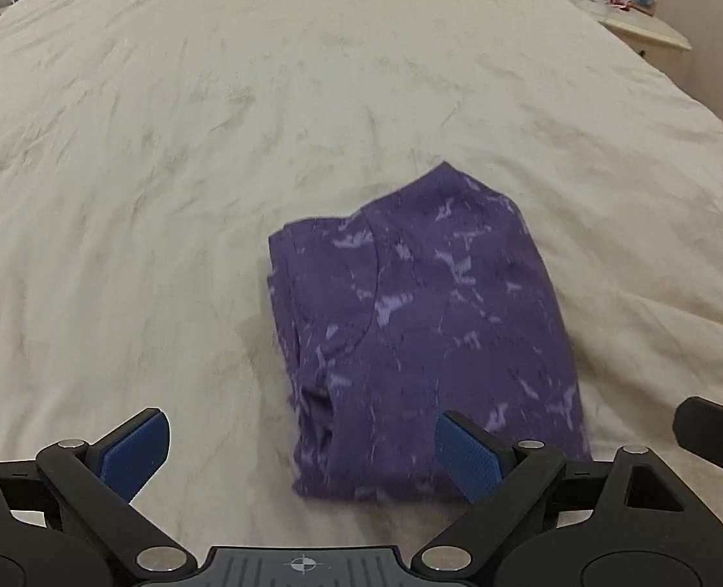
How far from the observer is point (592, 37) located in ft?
2.580

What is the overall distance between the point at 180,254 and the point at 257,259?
74 millimetres

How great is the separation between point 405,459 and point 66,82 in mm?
747

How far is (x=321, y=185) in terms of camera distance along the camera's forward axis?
48.9cm

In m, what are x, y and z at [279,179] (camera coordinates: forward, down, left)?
(0.493, -0.122, 0.087)

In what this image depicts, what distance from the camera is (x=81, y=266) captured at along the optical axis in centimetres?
39.4

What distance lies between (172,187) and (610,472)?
491mm

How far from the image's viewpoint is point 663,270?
0.398m

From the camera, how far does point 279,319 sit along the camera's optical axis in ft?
1.199

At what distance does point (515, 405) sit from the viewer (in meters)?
0.309

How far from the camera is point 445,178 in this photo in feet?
1.397

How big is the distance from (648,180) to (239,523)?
1.758 feet

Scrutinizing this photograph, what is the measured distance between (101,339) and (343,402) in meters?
0.213

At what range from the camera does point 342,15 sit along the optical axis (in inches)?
30.53

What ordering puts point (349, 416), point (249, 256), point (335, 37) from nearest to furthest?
point (349, 416) → point (249, 256) → point (335, 37)

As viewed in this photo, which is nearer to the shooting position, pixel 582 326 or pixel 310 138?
pixel 582 326

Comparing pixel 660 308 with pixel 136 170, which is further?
pixel 136 170

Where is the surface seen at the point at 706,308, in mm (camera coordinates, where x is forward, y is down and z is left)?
(361, 11, -328)

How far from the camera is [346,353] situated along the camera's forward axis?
342mm

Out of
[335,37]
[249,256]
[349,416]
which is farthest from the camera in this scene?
[335,37]

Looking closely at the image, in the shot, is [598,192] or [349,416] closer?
[349,416]

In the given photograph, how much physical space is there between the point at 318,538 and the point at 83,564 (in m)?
0.252

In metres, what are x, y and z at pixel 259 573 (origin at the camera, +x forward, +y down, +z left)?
(0.057, 0.039, 0.013)
